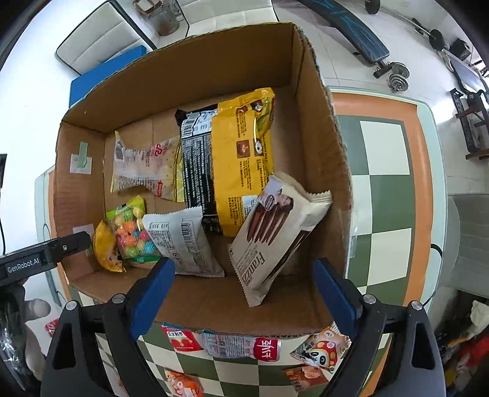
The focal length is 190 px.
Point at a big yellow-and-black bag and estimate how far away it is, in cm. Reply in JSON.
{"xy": [238, 159], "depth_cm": 17.0}
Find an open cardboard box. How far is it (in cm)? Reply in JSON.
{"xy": [196, 70], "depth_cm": 15.3}
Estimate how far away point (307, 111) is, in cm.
14.4
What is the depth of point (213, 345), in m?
0.233
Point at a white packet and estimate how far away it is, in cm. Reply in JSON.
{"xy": [183, 241], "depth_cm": 18.2}
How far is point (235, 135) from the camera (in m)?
0.168
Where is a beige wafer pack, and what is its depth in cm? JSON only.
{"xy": [275, 232], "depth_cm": 14.2}
